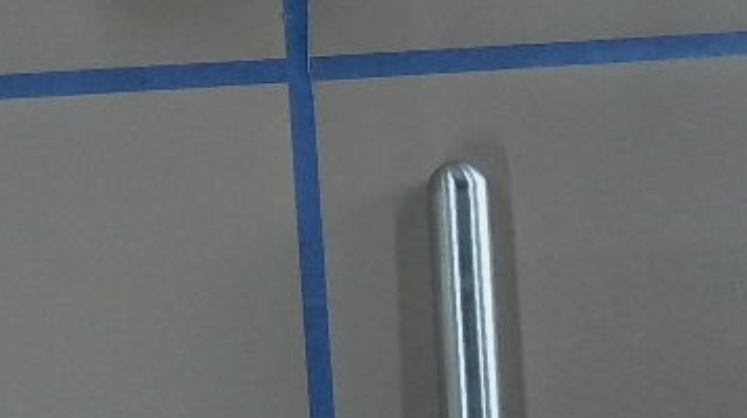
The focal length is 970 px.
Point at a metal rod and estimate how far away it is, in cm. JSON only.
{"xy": [459, 201], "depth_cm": 37.3}
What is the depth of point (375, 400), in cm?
38.6
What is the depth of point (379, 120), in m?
0.39
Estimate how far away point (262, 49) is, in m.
0.39
